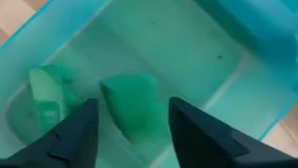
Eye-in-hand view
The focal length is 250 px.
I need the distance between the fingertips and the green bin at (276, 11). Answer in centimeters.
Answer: approx. 11 centimetres
